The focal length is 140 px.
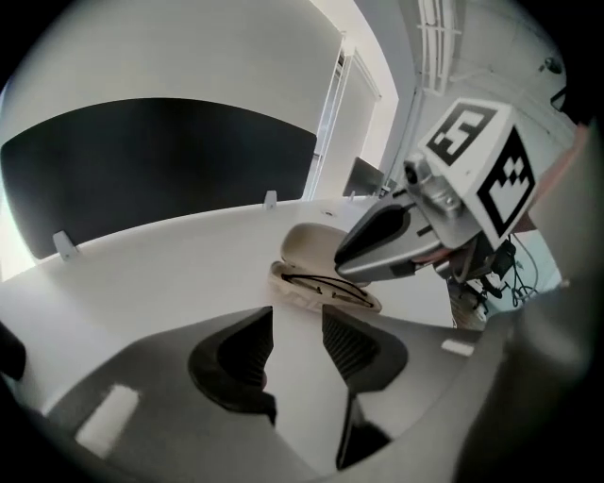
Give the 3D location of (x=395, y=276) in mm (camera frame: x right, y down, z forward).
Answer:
(85, 34, 111)

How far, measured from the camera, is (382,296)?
0.805 ft

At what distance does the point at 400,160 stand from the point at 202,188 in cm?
280.3

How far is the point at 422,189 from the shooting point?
0.306 feet

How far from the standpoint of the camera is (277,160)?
1.213 ft

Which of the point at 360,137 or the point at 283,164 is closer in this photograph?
the point at 283,164

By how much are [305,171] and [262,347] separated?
1.647 feet

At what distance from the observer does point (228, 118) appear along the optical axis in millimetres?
221

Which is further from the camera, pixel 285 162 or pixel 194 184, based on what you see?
pixel 285 162

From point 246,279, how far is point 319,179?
932 millimetres

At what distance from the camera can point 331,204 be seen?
66.2 centimetres

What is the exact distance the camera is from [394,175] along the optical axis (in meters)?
2.066

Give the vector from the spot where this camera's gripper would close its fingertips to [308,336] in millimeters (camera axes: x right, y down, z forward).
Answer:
(2, 70, 49)

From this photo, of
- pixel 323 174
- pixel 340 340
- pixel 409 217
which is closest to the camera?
pixel 340 340

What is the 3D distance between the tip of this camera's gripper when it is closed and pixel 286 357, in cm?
8.7

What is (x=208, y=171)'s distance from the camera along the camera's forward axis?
257 millimetres

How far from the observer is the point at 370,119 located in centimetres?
109.6

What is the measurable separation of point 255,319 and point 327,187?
115.4 cm

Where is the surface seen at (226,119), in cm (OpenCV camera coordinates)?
(-15.0, -24.2, 21.8)

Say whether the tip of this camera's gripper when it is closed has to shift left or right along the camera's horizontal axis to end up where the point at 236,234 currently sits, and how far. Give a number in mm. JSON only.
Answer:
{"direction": "left", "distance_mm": 145}

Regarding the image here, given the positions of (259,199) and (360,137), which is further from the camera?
(360,137)

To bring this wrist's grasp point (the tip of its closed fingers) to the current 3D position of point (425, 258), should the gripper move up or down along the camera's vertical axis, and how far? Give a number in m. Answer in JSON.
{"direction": "up", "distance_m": 0.038}

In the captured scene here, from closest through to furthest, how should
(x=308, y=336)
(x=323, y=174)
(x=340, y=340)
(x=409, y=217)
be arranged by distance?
(x=340, y=340) < (x=409, y=217) < (x=308, y=336) < (x=323, y=174)

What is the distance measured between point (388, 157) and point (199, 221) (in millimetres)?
1988

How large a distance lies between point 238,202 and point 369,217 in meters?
0.325

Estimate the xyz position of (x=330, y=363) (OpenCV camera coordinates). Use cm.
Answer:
(3.6, 14.8, 13.5)

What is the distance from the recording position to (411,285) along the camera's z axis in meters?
0.294
